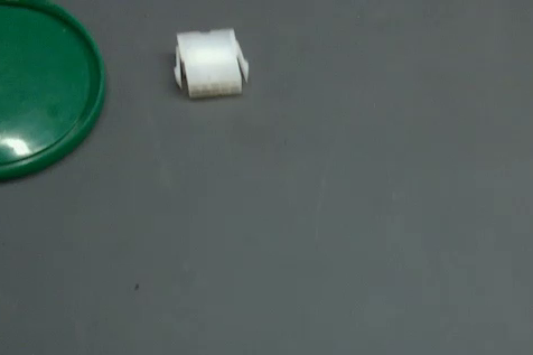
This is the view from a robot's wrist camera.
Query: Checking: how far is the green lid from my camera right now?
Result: roughly 28.1 cm
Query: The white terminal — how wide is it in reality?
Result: roughly 3.1 cm
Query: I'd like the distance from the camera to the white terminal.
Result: roughly 28.7 cm
